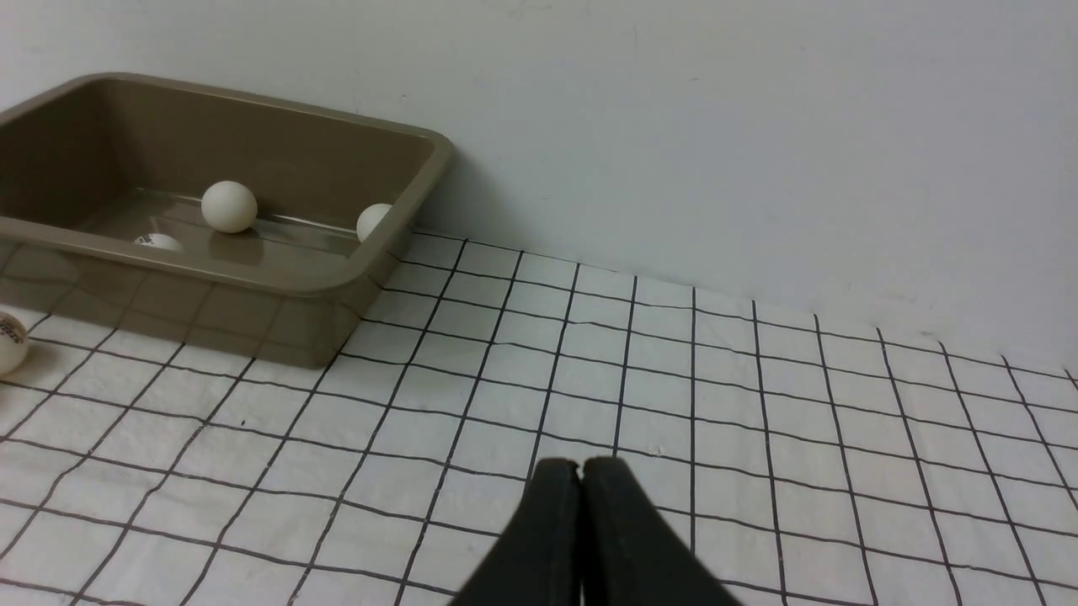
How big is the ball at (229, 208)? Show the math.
True size ≈ 3.9 cm
Edges: (229, 181), (229, 232)
Apparent size = 232 − 181 = 51 px
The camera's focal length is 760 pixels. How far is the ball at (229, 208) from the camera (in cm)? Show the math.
Depth = focal length × true size ÷ apparent size = 760 × 3.9 ÷ 51 = 58.1 cm
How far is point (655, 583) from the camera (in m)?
0.080
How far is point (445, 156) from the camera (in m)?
0.560
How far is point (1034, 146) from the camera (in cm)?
50.8
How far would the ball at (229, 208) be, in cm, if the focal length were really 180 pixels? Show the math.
Depth = focal length × true size ÷ apparent size = 180 × 3.9 ÷ 51 = 13.8 cm
